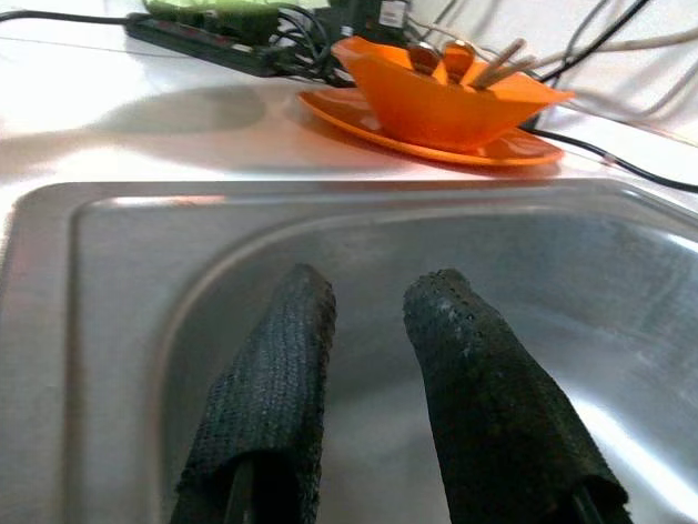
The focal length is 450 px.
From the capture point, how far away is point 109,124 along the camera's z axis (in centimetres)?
27.5

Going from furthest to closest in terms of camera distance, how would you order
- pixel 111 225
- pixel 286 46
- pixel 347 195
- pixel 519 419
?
pixel 286 46 > pixel 347 195 > pixel 111 225 > pixel 519 419

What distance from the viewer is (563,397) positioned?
67mm

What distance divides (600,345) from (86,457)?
0.34m

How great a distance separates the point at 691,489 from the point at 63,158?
0.43 m

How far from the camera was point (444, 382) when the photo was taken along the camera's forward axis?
7.9 centimetres

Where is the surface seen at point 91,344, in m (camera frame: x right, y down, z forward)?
(-0.071, 0.023, 0.122)

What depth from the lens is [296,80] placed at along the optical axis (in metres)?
0.53

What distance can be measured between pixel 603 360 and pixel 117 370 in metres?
0.33

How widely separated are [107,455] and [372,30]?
2.195 feet

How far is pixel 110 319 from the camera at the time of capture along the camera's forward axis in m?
0.13

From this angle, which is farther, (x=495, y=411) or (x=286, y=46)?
(x=286, y=46)

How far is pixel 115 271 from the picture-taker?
0.499 ft

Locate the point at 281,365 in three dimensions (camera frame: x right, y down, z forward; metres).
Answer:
(-0.010, 0.016, 0.067)

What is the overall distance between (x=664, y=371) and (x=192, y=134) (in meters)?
0.36

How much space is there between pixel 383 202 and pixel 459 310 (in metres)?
0.18

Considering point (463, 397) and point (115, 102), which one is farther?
point (115, 102)

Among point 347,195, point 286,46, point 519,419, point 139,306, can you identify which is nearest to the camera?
point 519,419

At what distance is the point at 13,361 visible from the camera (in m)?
0.11

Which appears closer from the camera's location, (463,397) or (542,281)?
(463,397)

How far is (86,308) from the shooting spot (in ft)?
0.44

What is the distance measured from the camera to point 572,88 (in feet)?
1.59

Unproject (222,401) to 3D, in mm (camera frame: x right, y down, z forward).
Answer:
(-18, 20, 64)
